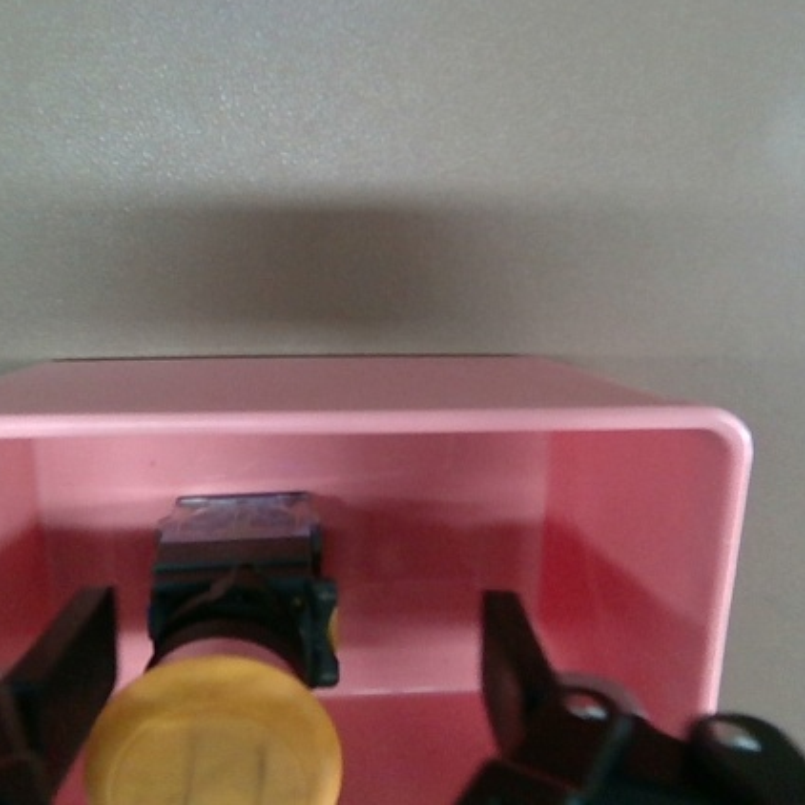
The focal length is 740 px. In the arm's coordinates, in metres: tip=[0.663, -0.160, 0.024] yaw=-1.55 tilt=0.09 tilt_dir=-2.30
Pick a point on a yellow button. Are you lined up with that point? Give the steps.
Yellow button: pixel (212, 752)
Going straight down, the gripper lands at: (305, 618)
Gap right in the picture ≈ -0.014 m
Gap up in the picture ≈ 0.012 m, ignoring height (the point only appears below the landing spot because of the viewpoint)
Picture right, in the arm's axes = (cos(yaw), sin(yaw)) = (cos(-1.55), sin(-1.55)) = (0.021, -1.000)
Picture up, in the arm's axes = (-sin(yaw), cos(yaw)) = (1.000, 0.021)
Move = gap right × picture right + gap up × picture up = -0.014 × (0.021, -1.000) + 0.012 × (1.000, 0.021) = (0.012, 0.014) m
Goal = tip + move = (0.663, -0.160) + (0.012, 0.014) = (0.675, -0.146) m
Distance to move = √(0.012² + 0.014²) = 0.018 m
Lined up (within 0.02 m)? 0.018 < 0.02, so yes
